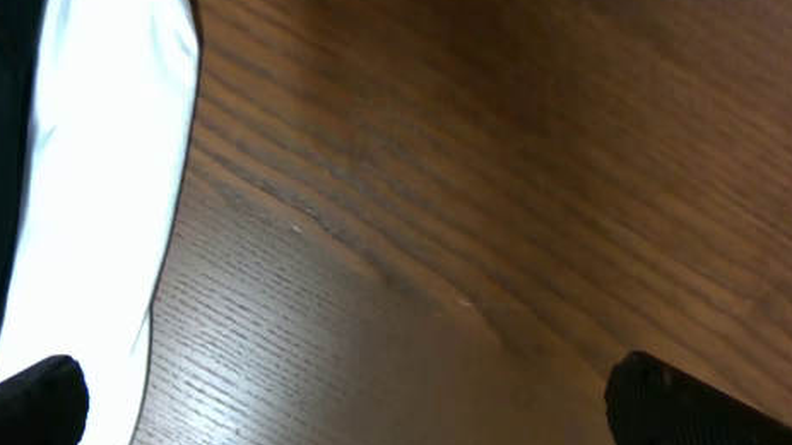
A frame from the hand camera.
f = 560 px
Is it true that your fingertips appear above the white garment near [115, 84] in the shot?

No.

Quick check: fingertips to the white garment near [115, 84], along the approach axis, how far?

14.4 centimeters.

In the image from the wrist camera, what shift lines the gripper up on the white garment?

Left by 9.2 centimeters, up by 1.2 centimeters.

